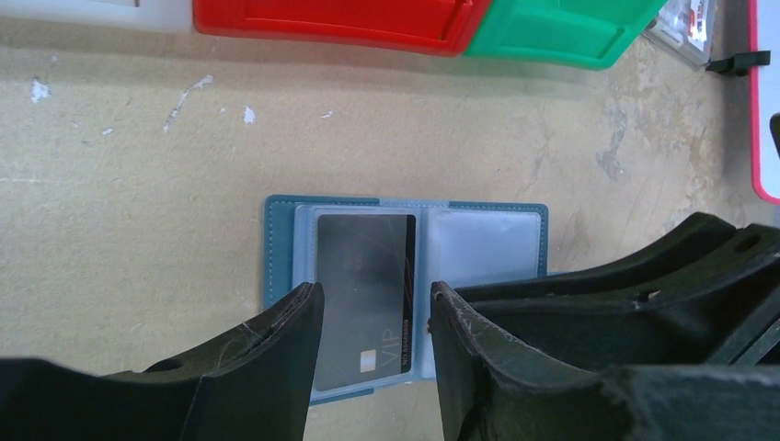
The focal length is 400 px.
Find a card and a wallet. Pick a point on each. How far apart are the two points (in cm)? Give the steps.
Card: pixel (363, 285), depth ≈ 19.7 cm
Wallet: pixel (280, 248), depth ≈ 18.4 cm
Difference across the image ≈ 4.2 cm
Depth difference = 19.7 - 18.4 = 1.3 cm
Distance = √(difference across the image² + depth difference²) = √(4.2² + 1.3²) = 4.4 cm
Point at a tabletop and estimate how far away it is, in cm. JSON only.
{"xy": [138, 184], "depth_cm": 15.6}
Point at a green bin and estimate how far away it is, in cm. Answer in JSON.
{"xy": [561, 32], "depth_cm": 21.2}
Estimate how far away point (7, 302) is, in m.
0.139
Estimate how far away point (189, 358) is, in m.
0.075
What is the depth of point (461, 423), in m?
0.085
